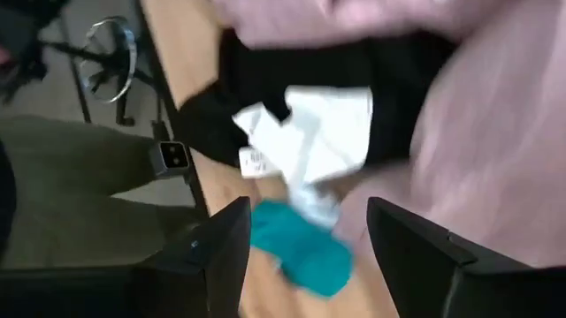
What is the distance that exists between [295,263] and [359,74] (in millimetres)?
242

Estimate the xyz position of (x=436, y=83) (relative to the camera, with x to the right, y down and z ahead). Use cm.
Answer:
(11.7, -6.1, 22.7)

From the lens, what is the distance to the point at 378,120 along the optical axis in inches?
9.68

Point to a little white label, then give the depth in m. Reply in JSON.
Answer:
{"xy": [254, 161], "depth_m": 0.331}

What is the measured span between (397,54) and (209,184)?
0.31 metres

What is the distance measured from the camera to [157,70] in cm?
47.1

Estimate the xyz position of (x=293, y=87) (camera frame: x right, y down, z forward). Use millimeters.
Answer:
(4, -71, 280)

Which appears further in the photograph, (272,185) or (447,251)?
(272,185)

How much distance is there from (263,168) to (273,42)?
136 millimetres

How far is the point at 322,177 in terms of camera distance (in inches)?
10.99

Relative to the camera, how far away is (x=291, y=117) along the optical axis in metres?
0.29

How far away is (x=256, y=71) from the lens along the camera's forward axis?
308 mm

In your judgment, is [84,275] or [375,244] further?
[375,244]

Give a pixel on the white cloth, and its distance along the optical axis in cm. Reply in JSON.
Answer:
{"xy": [309, 132], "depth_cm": 27.8}

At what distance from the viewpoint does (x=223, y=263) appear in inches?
2.74

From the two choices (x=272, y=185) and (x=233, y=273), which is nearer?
(x=233, y=273)

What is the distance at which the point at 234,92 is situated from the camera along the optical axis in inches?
12.75

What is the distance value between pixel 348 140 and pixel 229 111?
140mm

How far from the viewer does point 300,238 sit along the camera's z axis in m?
0.36
